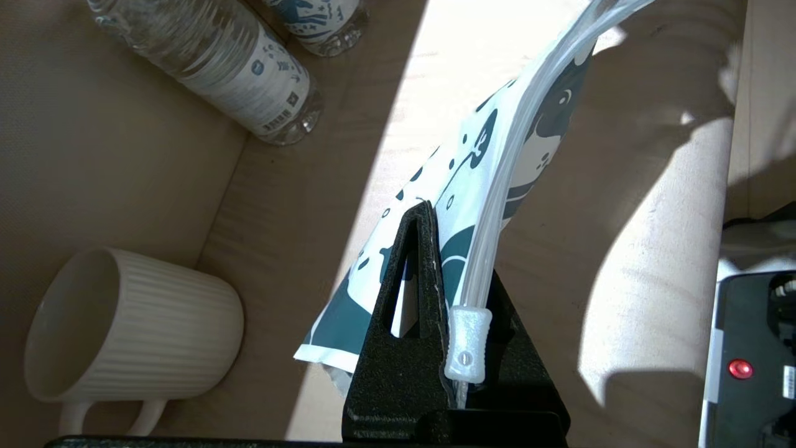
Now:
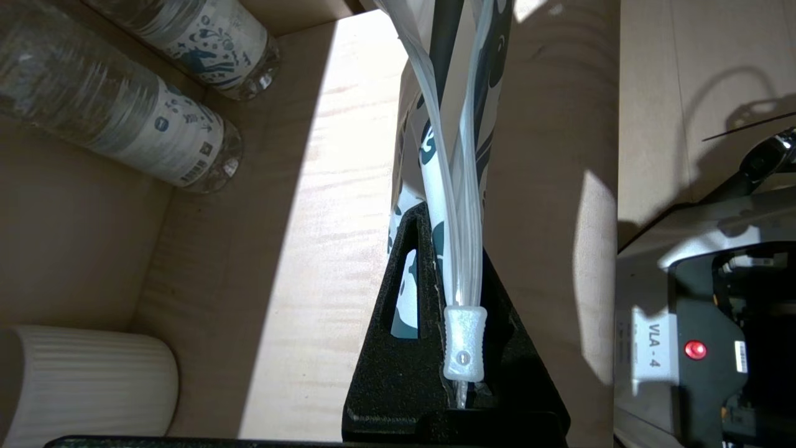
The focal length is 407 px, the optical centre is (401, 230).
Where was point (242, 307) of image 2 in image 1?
[313, 258]
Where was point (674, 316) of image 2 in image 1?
[721, 332]
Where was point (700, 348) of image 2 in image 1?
[746, 368]
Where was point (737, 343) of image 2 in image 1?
[787, 368]
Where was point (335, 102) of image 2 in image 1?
[425, 66]
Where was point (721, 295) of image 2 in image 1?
[771, 317]
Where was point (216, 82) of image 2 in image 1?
[305, 34]
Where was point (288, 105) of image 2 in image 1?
[374, 65]
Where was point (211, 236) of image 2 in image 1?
[284, 188]
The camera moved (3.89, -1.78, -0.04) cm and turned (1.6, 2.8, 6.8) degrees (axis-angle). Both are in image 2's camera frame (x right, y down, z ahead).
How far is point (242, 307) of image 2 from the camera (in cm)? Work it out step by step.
Same point in image 1: (313, 258)
Lens distortion: small
Without the rotation = (313, 258) rotated by (-1.6, -2.8, -6.8) degrees = (296, 281)
Disparity in x = 296 - 242 = 54 px
Pixels from centre = 296 - 401 = -105 px
Depth = (focal length × move right - pixels from centre × move ahead) / disparity = (407 × 3.89 - (-105) × (-0.04)) / 54 = (1583.23 - 4.2) / 54 = 1579.03 / 54 = 29.2 cm
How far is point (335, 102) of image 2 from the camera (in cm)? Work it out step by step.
Same point in image 1: (425, 66)
Lens distortion: small
Without the rotation = (425, 66) rotated by (-1.6, -2.8, -6.8) degrees = (386, 79)
Disparity in x = 386 - 335 = 51 px
Pixels from centre = 386 - 401 = -15 px
Depth = (focal length × move right - pixels from centre × move ahead) / disparity = (407 × 3.89 - (-15) × (-0.04)) / 51 = (1583.23 - 0.6) / 51 = 1582.63 / 51 = 31.0 cm
